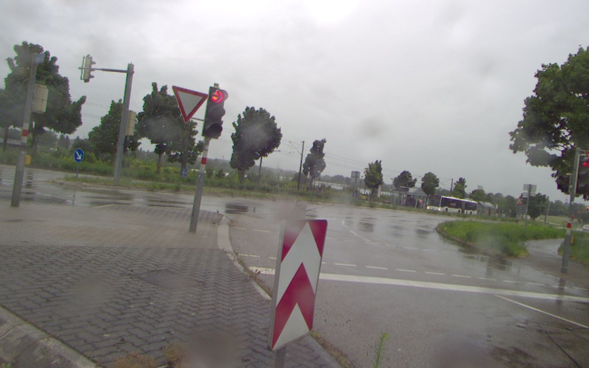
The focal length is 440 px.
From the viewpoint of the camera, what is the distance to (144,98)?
42953 mm

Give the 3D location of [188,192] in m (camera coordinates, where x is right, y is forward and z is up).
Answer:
(-5.38, 23.22, -0.42)

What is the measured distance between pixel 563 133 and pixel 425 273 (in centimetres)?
1315

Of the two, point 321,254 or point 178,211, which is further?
point 178,211

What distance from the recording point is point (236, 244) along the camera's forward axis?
32.5 feet

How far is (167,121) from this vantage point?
143ft

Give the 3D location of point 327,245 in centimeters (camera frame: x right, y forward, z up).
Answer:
(90, 1193, -158)

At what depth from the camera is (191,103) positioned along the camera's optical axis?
10.2 m

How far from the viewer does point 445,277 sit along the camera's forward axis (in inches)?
365

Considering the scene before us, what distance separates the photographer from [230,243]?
990cm

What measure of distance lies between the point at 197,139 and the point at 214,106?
54574 mm

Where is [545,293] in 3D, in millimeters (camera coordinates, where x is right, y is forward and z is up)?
(5394, 9184, -2264)

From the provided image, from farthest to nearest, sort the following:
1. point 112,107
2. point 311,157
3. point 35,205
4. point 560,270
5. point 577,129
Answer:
point 311,157 → point 112,107 → point 577,129 → point 560,270 → point 35,205

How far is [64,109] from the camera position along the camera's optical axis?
130 feet

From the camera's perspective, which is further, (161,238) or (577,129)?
(577,129)

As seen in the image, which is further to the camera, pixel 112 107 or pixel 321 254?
pixel 112 107

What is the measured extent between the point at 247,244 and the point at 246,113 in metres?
41.6

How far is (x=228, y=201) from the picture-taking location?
22.3m

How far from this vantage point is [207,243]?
9416mm

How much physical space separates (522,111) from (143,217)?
16.3 m

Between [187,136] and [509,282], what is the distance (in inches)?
1822

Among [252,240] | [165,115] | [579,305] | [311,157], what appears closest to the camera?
[579,305]

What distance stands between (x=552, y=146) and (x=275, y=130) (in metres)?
34.6
